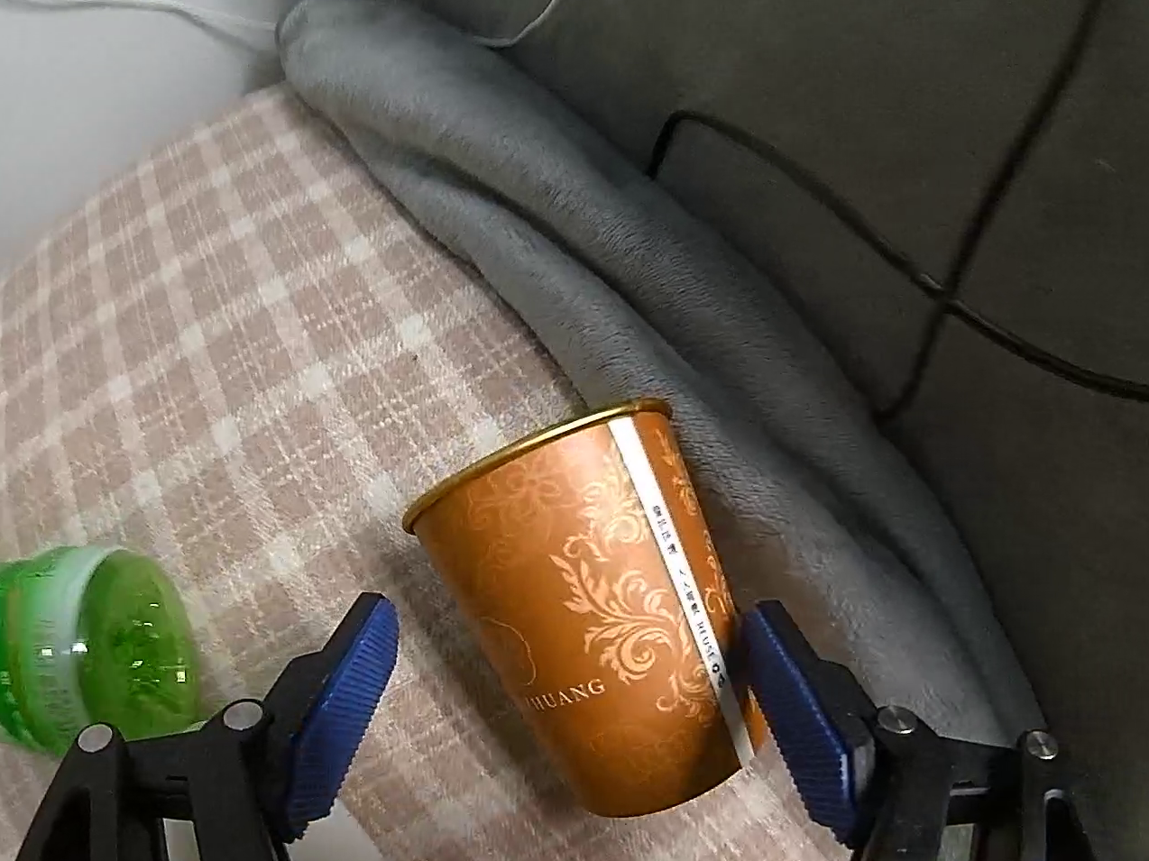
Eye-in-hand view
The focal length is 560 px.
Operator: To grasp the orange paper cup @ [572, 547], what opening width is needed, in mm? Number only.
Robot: 54
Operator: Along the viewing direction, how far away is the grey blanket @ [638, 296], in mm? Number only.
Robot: 156
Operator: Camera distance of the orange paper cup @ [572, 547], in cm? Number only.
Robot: 10.4
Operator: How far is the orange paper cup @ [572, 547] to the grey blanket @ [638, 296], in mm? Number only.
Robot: 85
